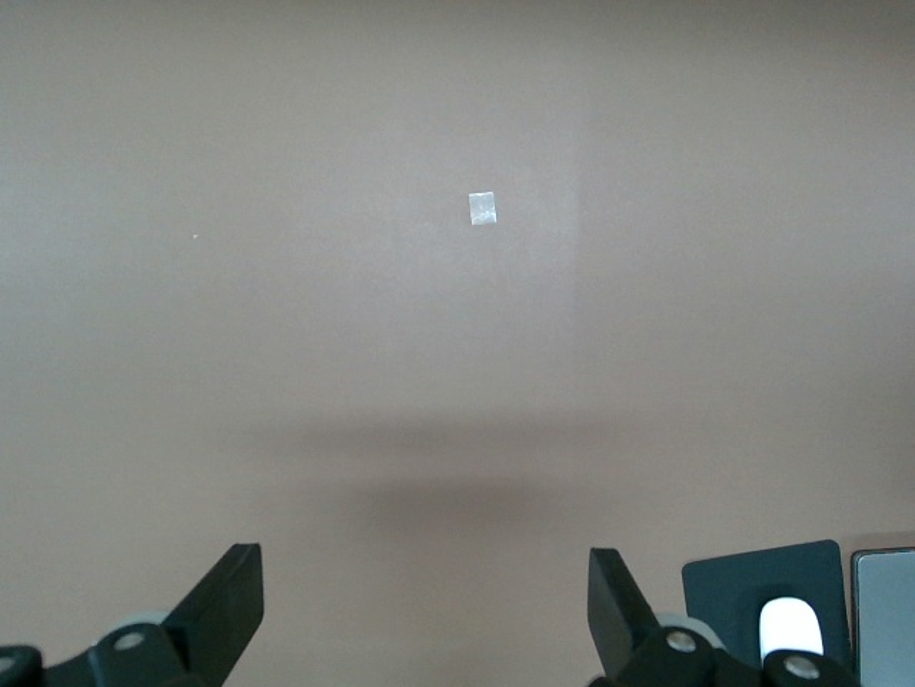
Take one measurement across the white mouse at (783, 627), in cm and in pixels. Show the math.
Actual size ≈ 5.7 cm
Opposite edges: (760, 629), (818, 624)
Apparent size = √((818 - 760)² + (629 - 624)²) = 58 px
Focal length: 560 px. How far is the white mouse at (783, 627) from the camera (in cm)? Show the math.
Distance = focal length · actual size / apparent size = 560 · 5.7 / 58 = 55.0 cm
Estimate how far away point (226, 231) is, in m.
0.536
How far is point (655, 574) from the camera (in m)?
0.563
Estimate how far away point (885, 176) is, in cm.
53.0
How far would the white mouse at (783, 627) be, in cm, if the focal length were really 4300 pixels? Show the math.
Distance = focal length · actual size / apparent size = 4300 · 5.7 / 58 = 422.6 cm
